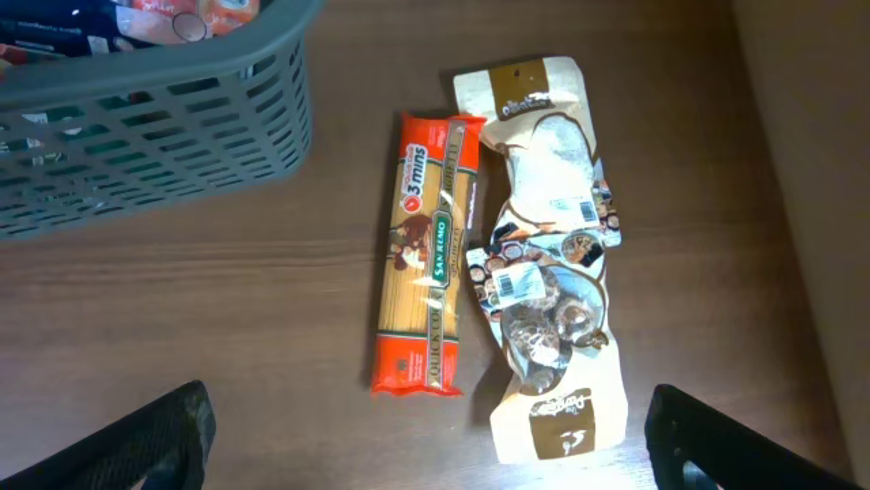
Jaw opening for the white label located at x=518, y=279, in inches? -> 1.9
